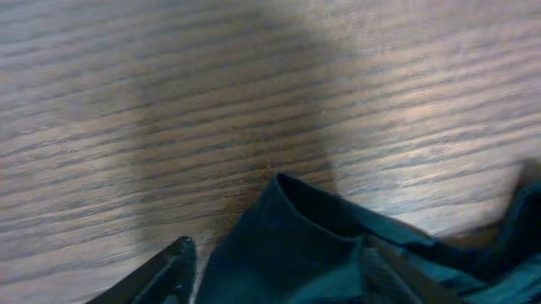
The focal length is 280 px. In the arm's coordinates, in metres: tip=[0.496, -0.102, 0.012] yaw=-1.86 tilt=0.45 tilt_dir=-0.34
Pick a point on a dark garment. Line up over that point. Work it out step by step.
Dark garment: at (288, 257)
Going straight down, the gripper lands at: (269, 236)
Offset right in the image: about 0.008 m
Offset up in the image: about -0.009 m
Image right, in the arm's axes = (cos(yaw), sin(yaw)) = (cos(-1.86), sin(-1.86)) = (-0.285, -0.958)
Image up, in the arm's axes = (-sin(yaw), cos(yaw)) = (0.958, -0.285)
Move = offset right * image right + offset up * image up = 0.008 * (-0.285, -0.958) + (-0.009) * (0.958, -0.285) = (-0.011, -0.005) m
New position = tip + move = (0.496, -0.102) + (-0.011, -0.005) = (0.485, -0.107) m
Length of the move = sqrt((-0.011)^2 + (-0.005)^2) = 0.012 m
Lined up before the move (within 0.02 m)? 0.012 < 0.02, so yes
